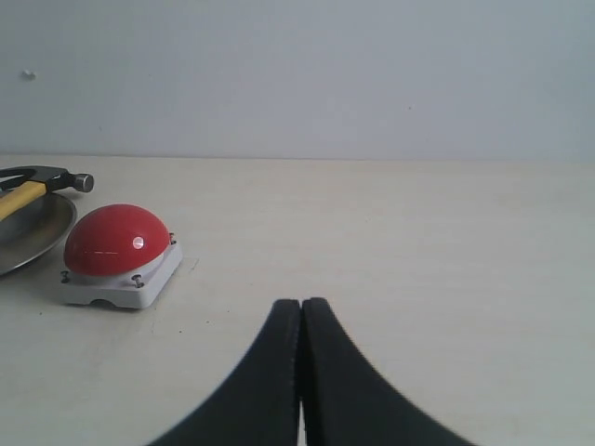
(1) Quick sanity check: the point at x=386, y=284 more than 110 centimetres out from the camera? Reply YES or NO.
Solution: NO
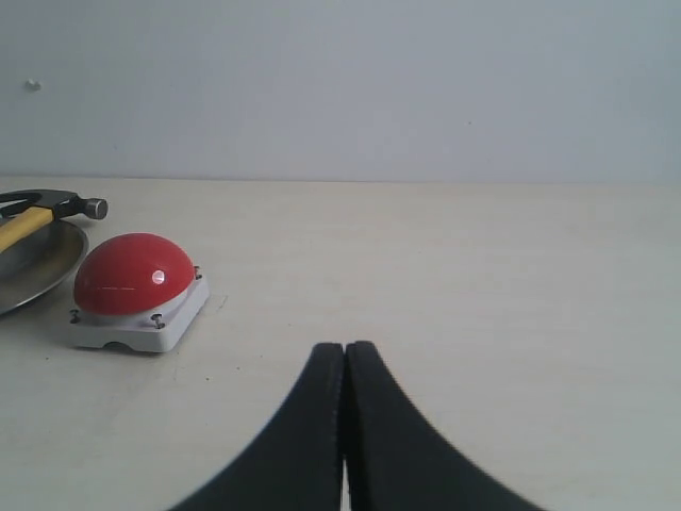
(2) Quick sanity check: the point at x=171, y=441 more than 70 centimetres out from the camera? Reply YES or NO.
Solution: NO
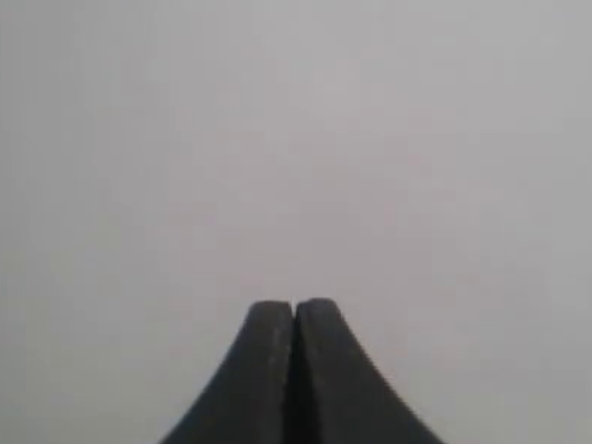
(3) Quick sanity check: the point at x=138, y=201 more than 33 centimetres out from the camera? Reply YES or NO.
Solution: YES
